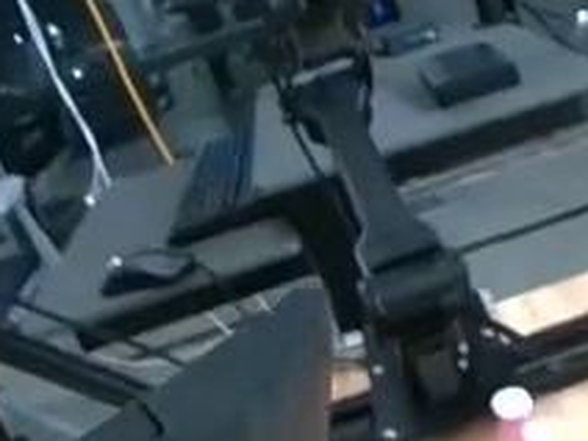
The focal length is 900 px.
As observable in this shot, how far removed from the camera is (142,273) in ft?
3.69

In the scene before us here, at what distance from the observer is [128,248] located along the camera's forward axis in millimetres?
1271

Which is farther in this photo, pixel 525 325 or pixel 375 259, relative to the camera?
pixel 525 325

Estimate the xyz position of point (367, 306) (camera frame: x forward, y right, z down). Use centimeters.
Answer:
(72.4, 6.1, 6.8)

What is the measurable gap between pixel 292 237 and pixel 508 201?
7.906 ft

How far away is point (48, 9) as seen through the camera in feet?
12.35

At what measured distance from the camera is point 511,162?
148.87 inches

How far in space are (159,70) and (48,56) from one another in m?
0.44

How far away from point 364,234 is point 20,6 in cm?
329.5

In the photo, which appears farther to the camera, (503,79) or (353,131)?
(503,79)

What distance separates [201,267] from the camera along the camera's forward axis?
3.699 feet

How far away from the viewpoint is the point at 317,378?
3.70 inches

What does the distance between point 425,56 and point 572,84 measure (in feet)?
1.00

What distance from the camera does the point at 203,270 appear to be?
1.12m

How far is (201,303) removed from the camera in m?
1.11

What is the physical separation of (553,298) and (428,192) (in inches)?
116.12

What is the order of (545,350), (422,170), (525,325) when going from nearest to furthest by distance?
(545,350), (525,325), (422,170)

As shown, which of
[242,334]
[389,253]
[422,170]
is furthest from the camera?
[422,170]

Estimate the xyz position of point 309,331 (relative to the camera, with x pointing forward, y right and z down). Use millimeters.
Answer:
(91, 2, 11)

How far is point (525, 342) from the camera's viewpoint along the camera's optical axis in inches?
31.04

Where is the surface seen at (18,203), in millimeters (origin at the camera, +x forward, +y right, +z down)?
(2651, -752, -52)

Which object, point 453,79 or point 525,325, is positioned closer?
point 525,325

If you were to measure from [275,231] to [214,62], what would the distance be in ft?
8.88
